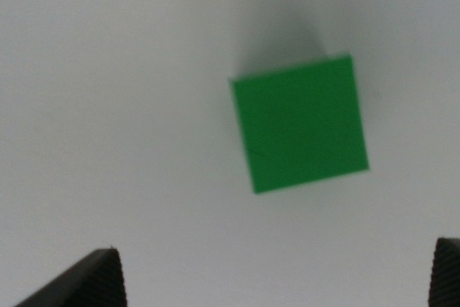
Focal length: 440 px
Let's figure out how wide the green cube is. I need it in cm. 4.6 cm
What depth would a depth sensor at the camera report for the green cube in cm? 17.3 cm
